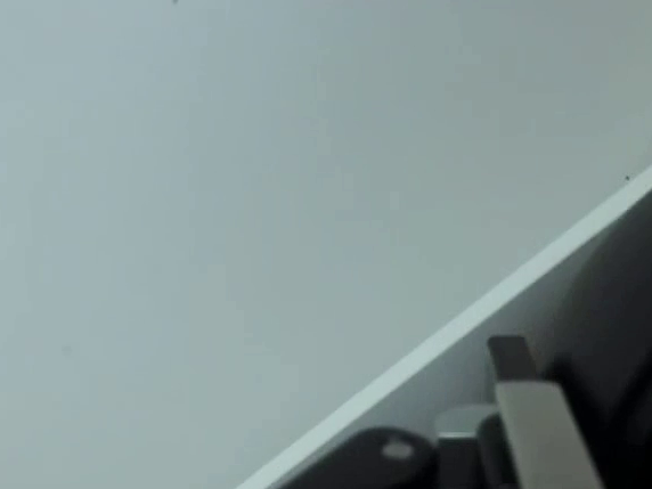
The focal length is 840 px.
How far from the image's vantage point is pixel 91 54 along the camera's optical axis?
24.7 cm

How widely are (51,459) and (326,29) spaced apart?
7.21 inches

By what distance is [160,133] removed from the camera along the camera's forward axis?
0.851 feet

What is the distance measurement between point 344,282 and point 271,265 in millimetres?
26

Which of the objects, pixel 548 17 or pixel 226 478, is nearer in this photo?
pixel 548 17

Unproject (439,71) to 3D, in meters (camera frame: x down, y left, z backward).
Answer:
(-0.053, -0.035, -0.258)

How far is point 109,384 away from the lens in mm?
299

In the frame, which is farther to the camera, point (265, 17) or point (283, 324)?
point (283, 324)

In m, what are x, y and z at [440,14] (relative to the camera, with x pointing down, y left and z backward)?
(-0.069, -0.034, -0.250)

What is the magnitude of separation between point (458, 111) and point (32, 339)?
0.159 metres

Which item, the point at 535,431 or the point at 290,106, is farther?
the point at 290,106

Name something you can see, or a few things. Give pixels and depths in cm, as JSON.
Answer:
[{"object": "desk", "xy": [135, 206], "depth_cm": 27.0}]

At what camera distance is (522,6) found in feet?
0.823

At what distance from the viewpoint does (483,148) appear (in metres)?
0.271

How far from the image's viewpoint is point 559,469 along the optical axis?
10.4 cm

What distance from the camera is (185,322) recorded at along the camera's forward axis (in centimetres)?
29.0

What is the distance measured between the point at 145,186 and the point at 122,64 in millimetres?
38

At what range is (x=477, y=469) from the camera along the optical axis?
0.121 meters
